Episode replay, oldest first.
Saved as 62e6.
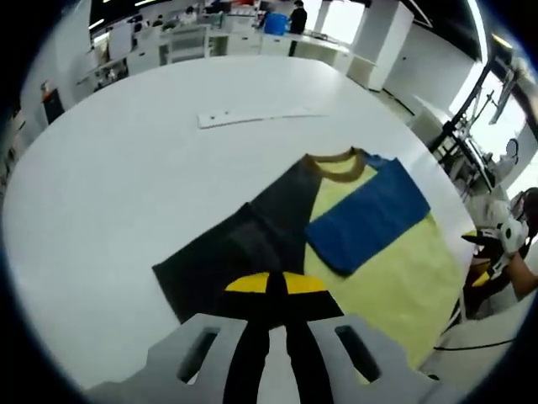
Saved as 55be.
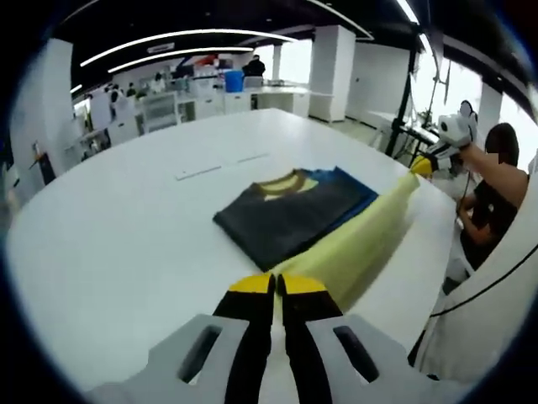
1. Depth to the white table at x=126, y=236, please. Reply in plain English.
Somewhere near 25.7 cm.
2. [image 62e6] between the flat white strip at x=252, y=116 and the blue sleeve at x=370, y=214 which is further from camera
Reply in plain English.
The flat white strip, I'd say.
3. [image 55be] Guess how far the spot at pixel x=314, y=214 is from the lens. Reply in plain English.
Looks like 33.1 cm.
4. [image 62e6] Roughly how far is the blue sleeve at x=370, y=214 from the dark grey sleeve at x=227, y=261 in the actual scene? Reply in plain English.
Estimated: 21.9 cm.
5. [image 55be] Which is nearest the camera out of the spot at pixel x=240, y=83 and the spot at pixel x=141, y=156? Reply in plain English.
The spot at pixel x=141, y=156 is nearer.
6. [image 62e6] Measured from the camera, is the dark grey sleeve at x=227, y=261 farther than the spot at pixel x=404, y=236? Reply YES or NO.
NO
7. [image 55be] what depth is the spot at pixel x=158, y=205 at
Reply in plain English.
It's about 33.7 cm away.
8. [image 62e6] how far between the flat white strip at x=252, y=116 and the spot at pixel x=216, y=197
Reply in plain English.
Best guess: 21.0 cm.
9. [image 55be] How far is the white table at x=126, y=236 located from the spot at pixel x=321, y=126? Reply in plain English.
It's about 89.9 cm.
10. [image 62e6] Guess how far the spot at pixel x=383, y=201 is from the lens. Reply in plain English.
Close to 27.6 cm.
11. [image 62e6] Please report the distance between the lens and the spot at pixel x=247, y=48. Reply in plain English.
152.6 cm.
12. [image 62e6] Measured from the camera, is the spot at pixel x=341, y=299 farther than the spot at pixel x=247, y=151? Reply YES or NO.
NO
